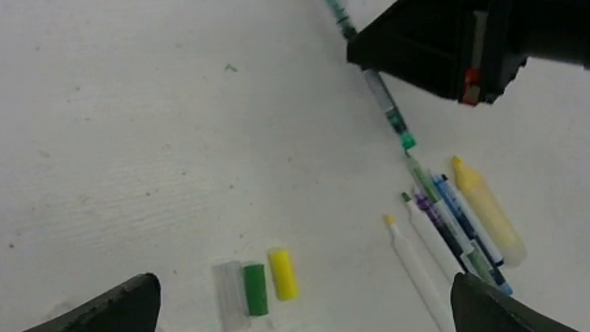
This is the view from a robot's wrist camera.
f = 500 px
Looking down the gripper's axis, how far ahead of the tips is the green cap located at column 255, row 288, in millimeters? approx. 78 mm
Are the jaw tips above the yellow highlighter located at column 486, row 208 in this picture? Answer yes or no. no
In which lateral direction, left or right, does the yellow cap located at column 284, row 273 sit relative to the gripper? left
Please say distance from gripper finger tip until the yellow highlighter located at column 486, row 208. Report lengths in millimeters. approx. 274 mm
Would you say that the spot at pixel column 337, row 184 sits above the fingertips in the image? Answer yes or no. yes
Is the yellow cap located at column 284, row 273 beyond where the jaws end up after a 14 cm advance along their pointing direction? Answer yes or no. no
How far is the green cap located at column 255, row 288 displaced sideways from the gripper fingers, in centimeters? left: 4.1 cm
